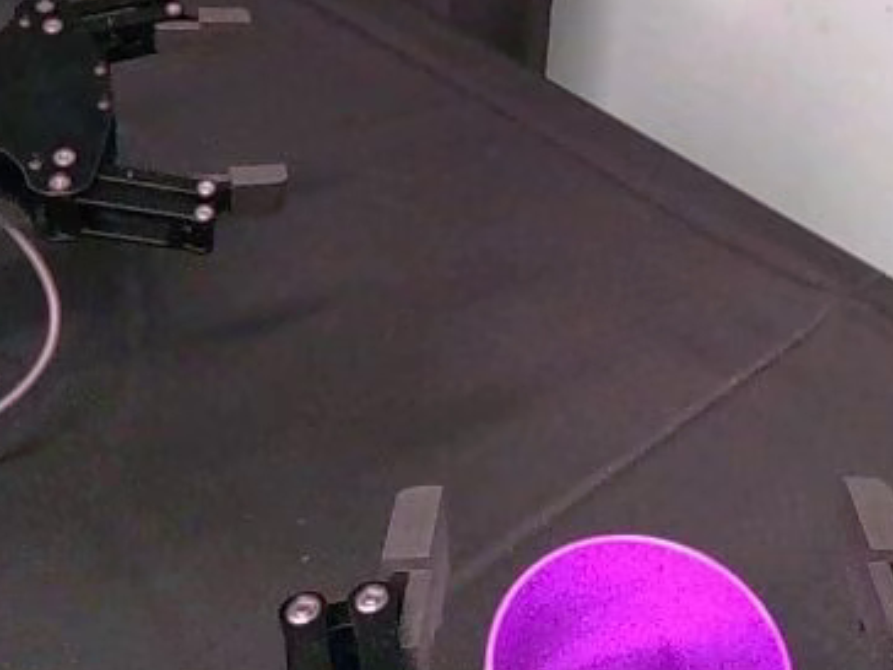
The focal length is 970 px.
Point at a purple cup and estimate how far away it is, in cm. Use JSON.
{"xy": [624, 622], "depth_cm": 23.5}
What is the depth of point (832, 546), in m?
0.342
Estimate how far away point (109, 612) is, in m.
0.294
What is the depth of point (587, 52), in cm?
100.3
